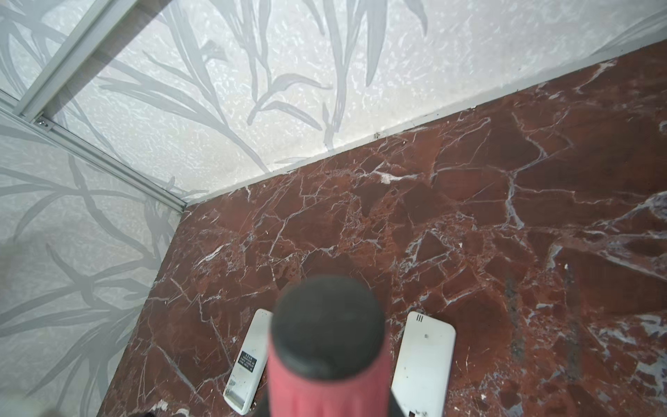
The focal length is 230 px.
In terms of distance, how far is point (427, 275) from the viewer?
0.323m

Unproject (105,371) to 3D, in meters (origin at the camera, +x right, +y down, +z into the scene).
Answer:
(-0.565, 0.388, 0.602)

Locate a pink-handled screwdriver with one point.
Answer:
[325, 353]

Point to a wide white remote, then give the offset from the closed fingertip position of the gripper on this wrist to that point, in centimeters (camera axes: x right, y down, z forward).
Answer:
[423, 360], offset (11.4, 11.1, 17.4)

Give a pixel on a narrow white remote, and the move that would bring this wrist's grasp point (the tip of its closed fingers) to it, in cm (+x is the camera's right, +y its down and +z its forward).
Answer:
[248, 357], offset (-12.1, 17.3, 28.6)

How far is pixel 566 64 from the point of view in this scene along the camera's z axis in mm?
385

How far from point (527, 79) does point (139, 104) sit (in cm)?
77.1

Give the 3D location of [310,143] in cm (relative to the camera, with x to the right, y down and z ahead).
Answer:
(-3.5, -15.3, 57.6)

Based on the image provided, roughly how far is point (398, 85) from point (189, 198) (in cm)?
73.7

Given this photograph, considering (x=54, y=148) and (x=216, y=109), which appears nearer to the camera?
(x=216, y=109)

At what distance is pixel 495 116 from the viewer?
1.271ft

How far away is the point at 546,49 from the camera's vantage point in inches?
14.92

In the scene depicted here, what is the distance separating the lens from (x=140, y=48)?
429 mm

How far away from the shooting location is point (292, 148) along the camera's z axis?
59.5cm

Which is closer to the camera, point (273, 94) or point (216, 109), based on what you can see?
point (273, 94)

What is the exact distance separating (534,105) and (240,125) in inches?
21.91

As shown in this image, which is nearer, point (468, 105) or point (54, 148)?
point (468, 105)

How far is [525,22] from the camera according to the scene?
354mm

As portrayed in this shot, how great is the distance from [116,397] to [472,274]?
74.6 cm

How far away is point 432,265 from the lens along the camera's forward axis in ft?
1.071
